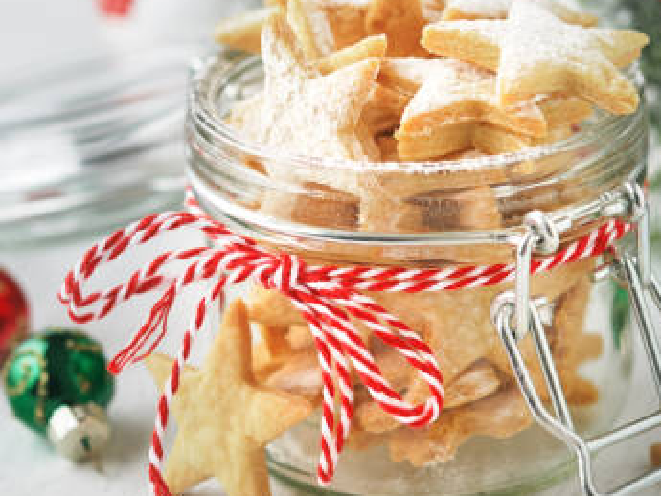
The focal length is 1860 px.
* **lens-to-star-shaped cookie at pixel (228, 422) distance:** 0.389 m
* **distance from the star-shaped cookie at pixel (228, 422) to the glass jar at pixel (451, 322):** 0.051 m
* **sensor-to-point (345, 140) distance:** 0.374 m
